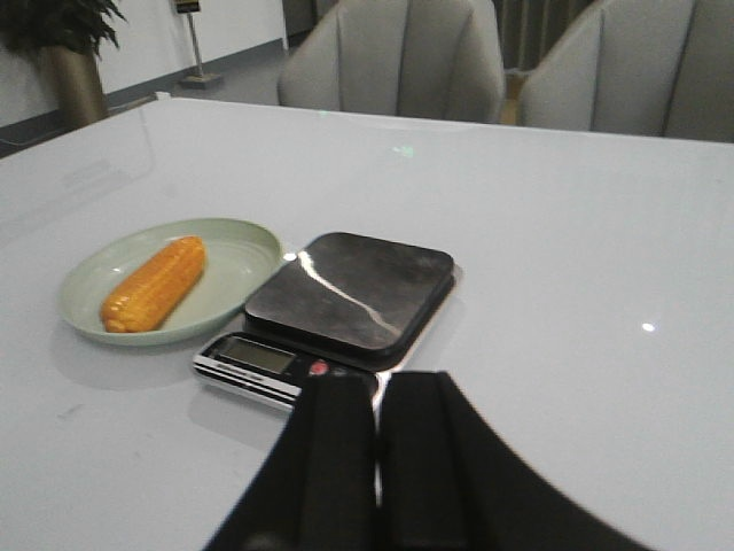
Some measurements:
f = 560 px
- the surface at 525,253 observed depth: 21.6 inches.
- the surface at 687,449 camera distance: 13.6 inches.
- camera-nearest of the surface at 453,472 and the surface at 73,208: The surface at 453,472.
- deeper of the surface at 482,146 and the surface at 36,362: The surface at 482,146.
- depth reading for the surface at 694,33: 38.5 inches.
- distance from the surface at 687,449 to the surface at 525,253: 9.5 inches.
